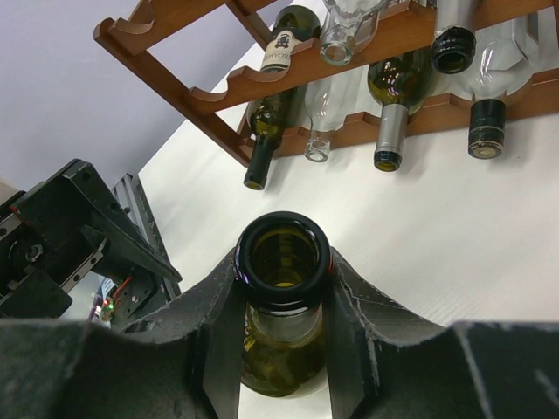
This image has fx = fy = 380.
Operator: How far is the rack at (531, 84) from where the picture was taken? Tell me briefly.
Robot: Somewhere near 32.7 cm.
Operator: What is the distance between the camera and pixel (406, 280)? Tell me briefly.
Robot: The camera is 34.7 cm from pixel (406, 280).
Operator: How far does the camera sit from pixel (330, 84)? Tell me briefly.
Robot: The depth is 47.4 cm.
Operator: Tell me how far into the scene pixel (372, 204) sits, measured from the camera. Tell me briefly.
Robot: Maybe 41.5 cm.
